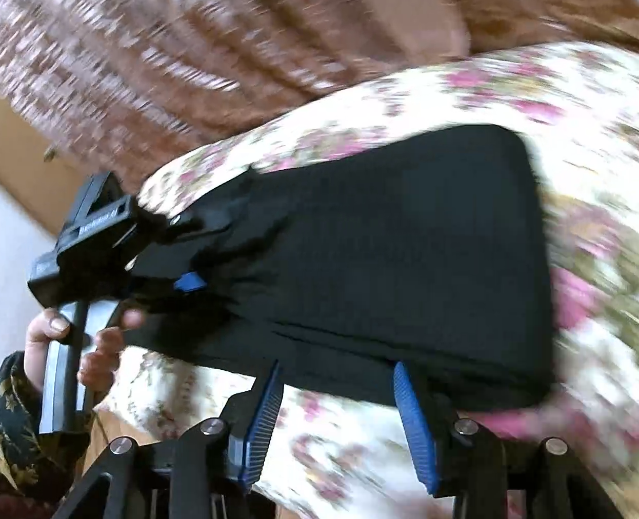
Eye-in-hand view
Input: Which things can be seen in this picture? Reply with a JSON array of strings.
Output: ["folded black cloth", "white floral fabric", "shiny brown fabric", "hand holding a gripper device", "black gripper jaws with blue pads", "dark patterned sleeve"]
Input: i need the depth for the spot at pixel 397,257
Use mm.
Output: 201 mm
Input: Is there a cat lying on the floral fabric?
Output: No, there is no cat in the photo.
Input: Distance between the surface at 91,199 and the spot at pixel 397,257 please
Use mm.
Output: 243 mm
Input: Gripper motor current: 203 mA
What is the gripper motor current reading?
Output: The gripper motor current is 203 mA.
Input: depth from camera for the surface at 530,347
Use mm.
Output: 131 mm
Input: Depth reading at the surface at 342,310, in mm?
Output: 206 mm
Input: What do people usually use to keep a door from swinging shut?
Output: A doorstop
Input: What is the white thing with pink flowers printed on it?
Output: It is a floral-patterned fabric, like a bedspread or sheet.
